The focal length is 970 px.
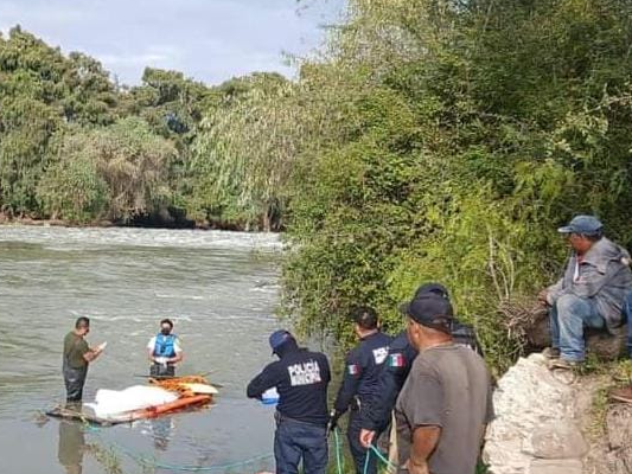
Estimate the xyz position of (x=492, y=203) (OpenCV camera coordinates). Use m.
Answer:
(1.83, -0.35, 10.02)

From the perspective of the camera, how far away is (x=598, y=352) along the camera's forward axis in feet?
23.8

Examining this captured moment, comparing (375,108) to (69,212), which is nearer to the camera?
(375,108)

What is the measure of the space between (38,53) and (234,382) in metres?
58.0

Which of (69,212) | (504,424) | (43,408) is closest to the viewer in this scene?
(504,424)

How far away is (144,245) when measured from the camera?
50931 millimetres

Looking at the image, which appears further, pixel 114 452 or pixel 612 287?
pixel 114 452

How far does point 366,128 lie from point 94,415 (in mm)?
5482

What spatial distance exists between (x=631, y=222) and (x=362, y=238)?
3.56 metres

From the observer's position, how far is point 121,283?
32.5 m

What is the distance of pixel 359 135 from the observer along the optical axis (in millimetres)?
12473

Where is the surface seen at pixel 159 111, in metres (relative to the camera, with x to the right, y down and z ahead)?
(-12.18, -9.74, 75.64)

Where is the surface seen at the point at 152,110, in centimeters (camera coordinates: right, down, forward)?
(-1267, -978, 7527)

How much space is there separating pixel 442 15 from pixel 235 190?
1579cm

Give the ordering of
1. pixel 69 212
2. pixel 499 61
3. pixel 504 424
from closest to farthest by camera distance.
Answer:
pixel 504 424 < pixel 499 61 < pixel 69 212

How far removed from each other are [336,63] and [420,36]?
275 cm

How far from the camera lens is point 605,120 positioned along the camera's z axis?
27.6 ft

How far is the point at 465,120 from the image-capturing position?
1149 cm

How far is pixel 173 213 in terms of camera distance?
236 feet

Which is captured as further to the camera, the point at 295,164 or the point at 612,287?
the point at 295,164

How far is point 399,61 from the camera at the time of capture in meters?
13.1

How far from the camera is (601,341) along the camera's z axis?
727 cm

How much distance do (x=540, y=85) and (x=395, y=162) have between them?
1917 mm
